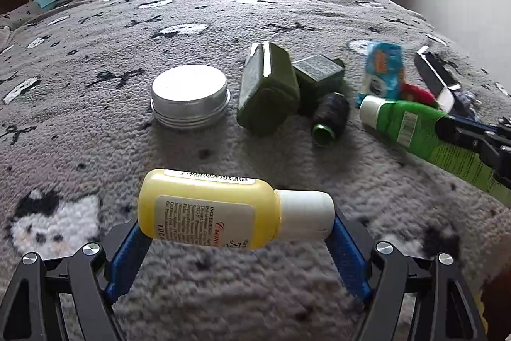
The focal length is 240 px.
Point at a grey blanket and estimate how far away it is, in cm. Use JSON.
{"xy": [46, 138], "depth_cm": 18.6}
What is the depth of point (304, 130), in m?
0.193
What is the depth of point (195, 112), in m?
0.180
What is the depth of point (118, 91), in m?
0.242
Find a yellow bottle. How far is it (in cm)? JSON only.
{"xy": [183, 207], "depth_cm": 8.4}
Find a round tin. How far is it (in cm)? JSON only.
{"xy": [190, 95], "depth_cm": 18.0}
